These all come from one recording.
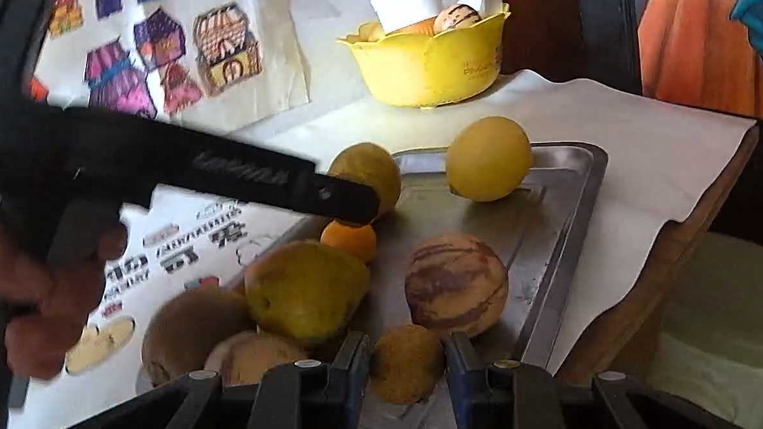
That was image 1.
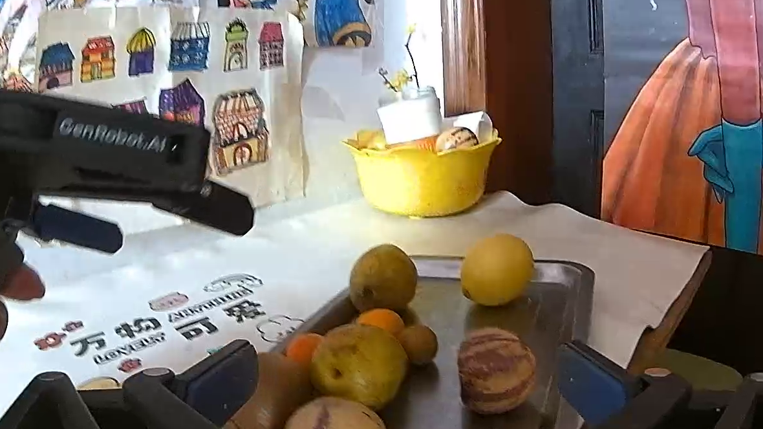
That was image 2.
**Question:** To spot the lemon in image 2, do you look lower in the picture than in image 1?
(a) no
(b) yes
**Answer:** (b) yes

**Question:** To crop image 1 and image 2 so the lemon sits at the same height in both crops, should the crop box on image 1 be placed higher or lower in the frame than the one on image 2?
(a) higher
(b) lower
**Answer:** (a) higher

